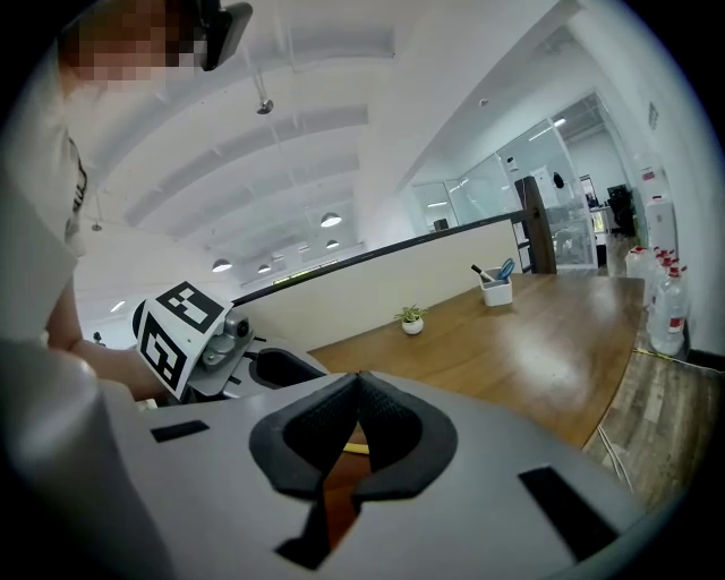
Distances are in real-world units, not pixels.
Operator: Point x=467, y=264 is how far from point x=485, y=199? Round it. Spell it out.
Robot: twelve feet
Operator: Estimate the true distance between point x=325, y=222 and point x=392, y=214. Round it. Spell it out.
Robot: five feet
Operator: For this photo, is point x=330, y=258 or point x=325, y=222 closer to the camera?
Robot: point x=325, y=222
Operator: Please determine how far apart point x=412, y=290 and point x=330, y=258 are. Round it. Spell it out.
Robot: eighteen feet
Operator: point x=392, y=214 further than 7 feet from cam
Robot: yes
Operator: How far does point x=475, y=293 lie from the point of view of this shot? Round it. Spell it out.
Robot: two feet
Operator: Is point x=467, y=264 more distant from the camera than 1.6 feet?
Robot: yes
